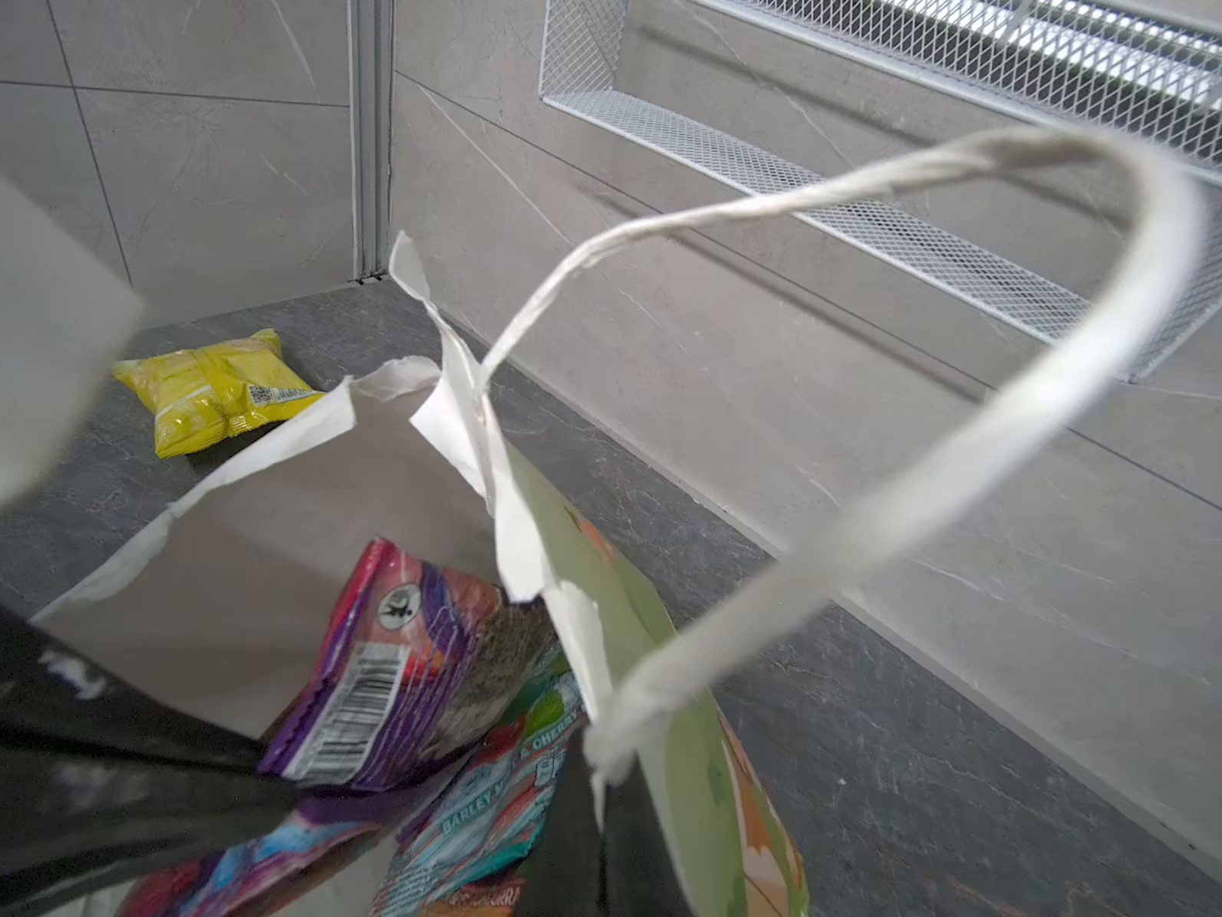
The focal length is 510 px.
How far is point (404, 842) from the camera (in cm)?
21.6
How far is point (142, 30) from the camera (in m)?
0.47
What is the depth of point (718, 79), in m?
0.43
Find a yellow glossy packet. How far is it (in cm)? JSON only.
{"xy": [221, 390], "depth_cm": 42.2}
